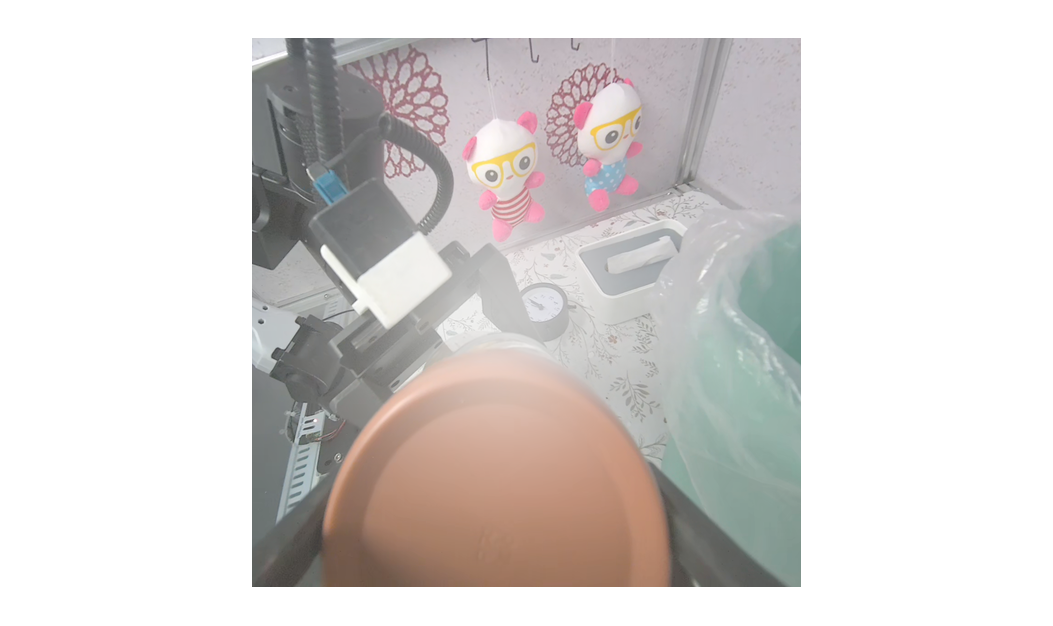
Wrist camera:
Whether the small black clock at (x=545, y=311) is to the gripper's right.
yes

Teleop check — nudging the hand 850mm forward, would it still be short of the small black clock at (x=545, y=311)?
no

